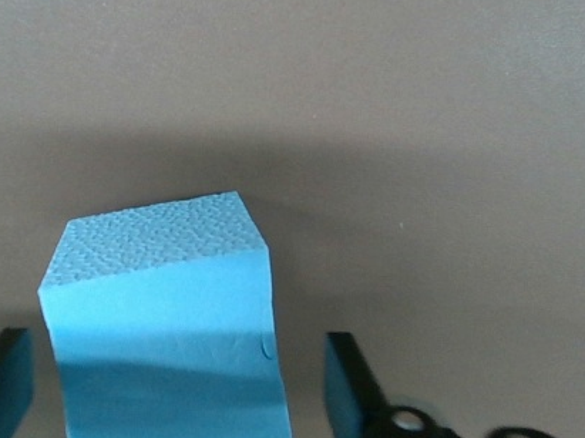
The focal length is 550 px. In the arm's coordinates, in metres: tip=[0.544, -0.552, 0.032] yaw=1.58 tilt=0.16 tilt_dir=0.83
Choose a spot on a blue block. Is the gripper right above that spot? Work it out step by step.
Blue block: pixel (165, 346)
Going straight down, the gripper lands at: (179, 346)
Offset right in the image: about -0.005 m
Offset up in the image: about 0.014 m
Image right, in the arm's axes = (cos(yaw), sin(yaw)) = (cos(1.58), sin(1.58)) = (-0.009, 1.000)
Image up, in the arm's axes = (-sin(yaw), cos(yaw)) = (-1.000, -0.009)
Move = offset right * image right + offset up * image up = -0.005 * (-0.009, 1.000) + 0.014 * (-1.000, -0.009) = (-0.014, -0.005) m
New position = tip + move = (0.544, -0.552) + (-0.014, -0.005) = (0.530, -0.557) m
Distance to move = sqrt((-0.014)^2 + (-0.005)^2) = 0.015 m
Lined up (within 0.02 m)? 0.015 < 0.02, so yes
